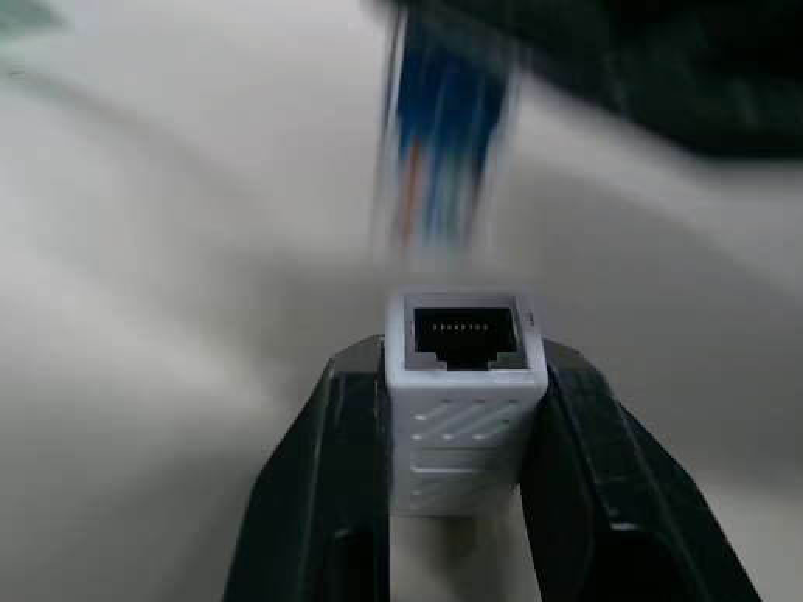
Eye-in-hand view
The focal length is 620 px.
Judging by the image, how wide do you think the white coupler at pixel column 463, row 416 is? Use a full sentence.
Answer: For the white coupler at pixel column 463, row 416, the width is 1.9 cm.
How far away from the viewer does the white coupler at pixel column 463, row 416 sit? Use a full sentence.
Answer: The distance from the camera to the white coupler at pixel column 463, row 416 is 8.0 cm.
